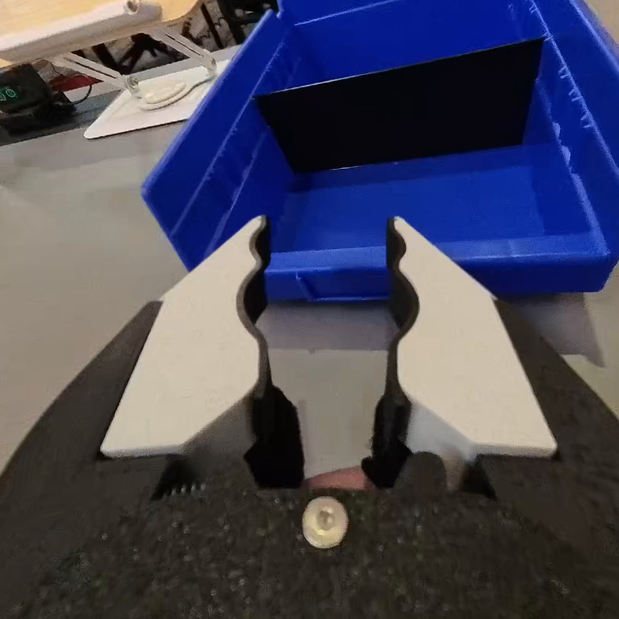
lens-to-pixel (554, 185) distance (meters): 0.20
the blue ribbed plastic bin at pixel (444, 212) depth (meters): 0.25
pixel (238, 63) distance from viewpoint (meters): 0.26
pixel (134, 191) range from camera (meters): 0.40
